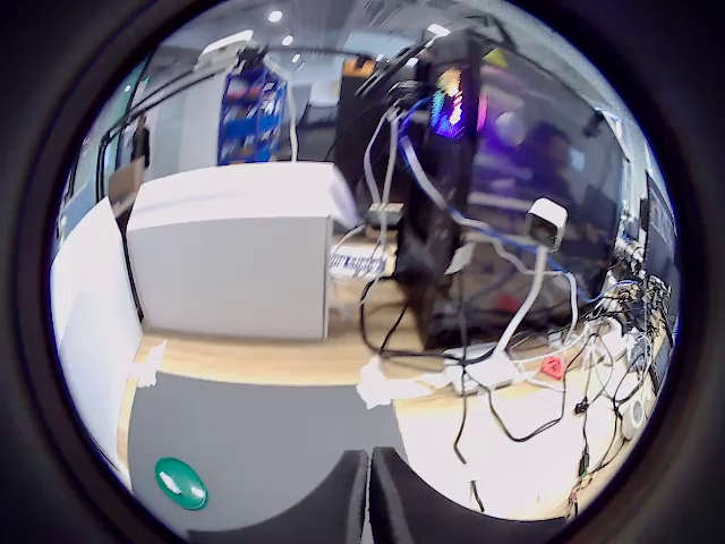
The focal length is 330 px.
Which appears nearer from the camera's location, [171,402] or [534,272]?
[171,402]

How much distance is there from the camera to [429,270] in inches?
17.87

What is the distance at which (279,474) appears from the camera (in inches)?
10.55

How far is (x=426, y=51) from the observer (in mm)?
355

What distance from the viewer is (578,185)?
1.185 feet

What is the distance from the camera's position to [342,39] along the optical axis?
3.690 metres

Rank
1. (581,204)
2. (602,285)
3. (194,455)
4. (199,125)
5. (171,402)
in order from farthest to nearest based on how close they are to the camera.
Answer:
(199,125) → (602,285) → (581,204) → (171,402) → (194,455)

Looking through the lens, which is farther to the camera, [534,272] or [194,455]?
[534,272]

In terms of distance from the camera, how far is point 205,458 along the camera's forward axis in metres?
0.257

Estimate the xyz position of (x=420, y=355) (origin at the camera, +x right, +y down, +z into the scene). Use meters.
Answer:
(0.082, 0.111, 0.466)

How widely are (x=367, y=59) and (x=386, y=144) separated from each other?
18.5cm

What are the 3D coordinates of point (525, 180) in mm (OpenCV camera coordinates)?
(211, -133, 351)

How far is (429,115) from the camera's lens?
40.2 cm

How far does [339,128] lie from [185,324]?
0.450m

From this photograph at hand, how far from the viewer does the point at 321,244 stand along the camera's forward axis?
15.74 inches

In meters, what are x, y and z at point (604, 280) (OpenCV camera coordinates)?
(0.533, -0.001, 0.489)

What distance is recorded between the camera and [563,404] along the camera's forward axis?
35.5cm

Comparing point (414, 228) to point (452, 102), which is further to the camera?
point (414, 228)

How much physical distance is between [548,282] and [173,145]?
5186 mm

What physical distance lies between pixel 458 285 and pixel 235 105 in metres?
5.230

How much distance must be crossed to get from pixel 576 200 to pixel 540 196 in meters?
0.095

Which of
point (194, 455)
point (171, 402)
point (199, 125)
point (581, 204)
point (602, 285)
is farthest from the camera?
point (199, 125)

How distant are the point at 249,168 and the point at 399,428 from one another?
396mm
